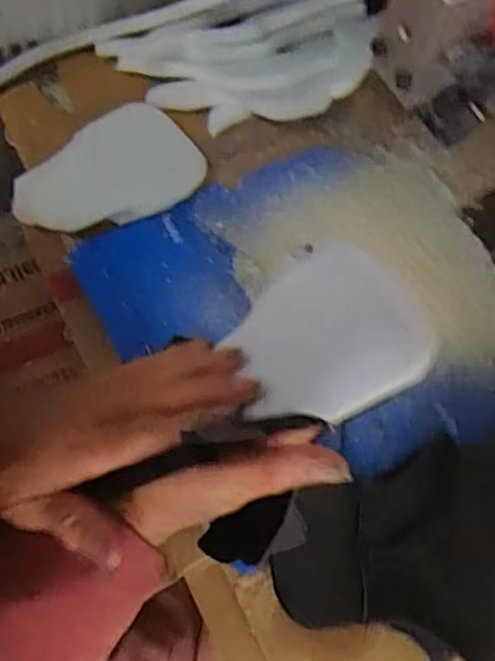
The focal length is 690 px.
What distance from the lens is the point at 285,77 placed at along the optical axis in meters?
0.605

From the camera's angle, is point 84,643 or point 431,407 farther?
point 431,407

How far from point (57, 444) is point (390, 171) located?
1.398 ft

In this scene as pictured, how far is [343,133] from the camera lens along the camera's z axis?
646 mm

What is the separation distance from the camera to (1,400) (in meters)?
0.377

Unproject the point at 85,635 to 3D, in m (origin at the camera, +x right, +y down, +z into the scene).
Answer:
(-0.083, 0.157, 0.344)

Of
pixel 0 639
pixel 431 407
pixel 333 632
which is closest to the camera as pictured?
pixel 0 639

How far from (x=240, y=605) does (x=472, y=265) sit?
0.345m

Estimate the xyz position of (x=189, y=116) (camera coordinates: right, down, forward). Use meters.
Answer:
(-0.053, -0.196, 0.634)

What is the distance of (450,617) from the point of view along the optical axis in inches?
17.97

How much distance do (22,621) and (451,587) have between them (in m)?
0.282

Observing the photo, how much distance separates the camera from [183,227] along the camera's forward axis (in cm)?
59.4

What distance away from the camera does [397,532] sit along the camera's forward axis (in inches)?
19.23

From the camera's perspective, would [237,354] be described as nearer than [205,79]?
Yes

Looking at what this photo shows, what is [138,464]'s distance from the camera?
0.343 meters

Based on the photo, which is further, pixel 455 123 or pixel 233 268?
pixel 233 268

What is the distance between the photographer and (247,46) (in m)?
0.621

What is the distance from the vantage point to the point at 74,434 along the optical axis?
0.348 meters

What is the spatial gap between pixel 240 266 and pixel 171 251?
0.060 meters

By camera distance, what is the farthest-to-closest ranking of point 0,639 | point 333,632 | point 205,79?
point 205,79, point 333,632, point 0,639

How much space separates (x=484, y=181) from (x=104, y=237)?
0.351 meters

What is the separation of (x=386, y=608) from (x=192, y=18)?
0.518m

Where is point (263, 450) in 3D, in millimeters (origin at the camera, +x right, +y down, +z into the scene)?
(7, 54, 310)
